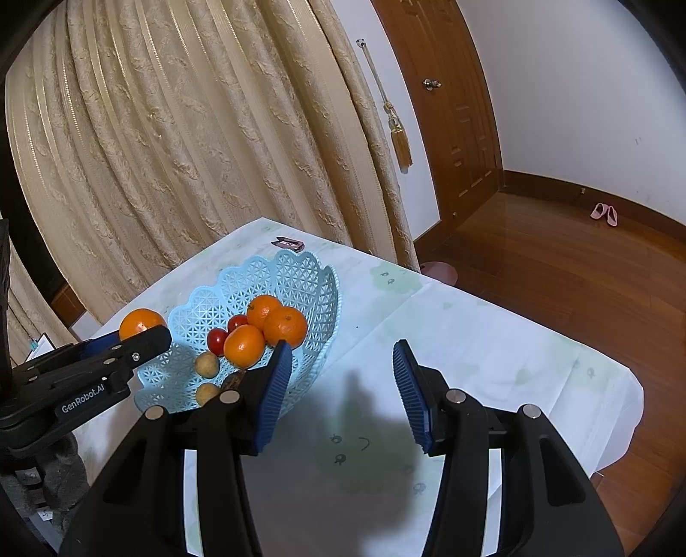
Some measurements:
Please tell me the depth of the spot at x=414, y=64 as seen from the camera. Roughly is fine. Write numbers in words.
one hundred centimetres
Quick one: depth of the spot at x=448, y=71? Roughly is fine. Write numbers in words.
one hundred fourteen centimetres
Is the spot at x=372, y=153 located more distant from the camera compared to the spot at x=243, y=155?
yes
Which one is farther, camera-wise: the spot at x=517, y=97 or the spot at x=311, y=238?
the spot at x=517, y=97
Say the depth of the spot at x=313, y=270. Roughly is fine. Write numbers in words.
twenty-four centimetres
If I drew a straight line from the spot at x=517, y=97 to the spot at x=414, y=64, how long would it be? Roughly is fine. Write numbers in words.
ninety-nine centimetres
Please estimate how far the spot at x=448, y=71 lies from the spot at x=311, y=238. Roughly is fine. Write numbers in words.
one hundred sixty centimetres
